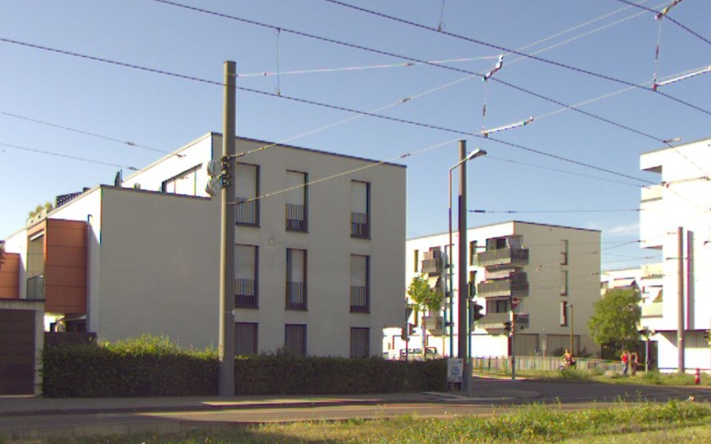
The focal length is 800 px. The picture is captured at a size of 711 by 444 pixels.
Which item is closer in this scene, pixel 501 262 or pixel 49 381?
pixel 49 381

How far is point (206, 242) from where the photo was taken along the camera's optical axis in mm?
28671

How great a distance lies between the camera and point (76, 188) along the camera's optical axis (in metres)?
33.3

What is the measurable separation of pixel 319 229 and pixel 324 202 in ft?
3.63

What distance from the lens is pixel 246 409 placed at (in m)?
17.1

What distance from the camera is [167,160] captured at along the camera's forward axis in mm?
32073

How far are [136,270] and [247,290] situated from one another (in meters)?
4.72

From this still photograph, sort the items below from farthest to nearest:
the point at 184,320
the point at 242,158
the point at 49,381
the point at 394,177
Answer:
the point at 394,177
the point at 242,158
the point at 184,320
the point at 49,381

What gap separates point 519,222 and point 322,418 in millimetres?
66121

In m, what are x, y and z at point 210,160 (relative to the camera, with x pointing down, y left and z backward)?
(-1.80, 4.43, -24.30)

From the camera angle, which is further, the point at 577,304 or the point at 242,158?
the point at 577,304

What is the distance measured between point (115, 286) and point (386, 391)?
960 centimetres

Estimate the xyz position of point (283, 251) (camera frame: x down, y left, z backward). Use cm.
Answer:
(107, 285, -3107)

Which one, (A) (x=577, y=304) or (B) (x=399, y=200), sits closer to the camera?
(B) (x=399, y=200)

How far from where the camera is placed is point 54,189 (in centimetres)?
3283

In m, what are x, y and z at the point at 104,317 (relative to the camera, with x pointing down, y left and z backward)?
(3.00, 8.40, -25.82)

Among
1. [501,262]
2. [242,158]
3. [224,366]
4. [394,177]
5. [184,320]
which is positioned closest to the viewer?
[224,366]

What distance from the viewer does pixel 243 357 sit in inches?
974

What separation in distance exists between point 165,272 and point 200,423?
47.1ft

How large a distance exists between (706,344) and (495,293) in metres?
22.1

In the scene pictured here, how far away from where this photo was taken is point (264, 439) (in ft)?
37.5

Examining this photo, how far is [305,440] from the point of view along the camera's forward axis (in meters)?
11.1

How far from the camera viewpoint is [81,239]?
2684 centimetres
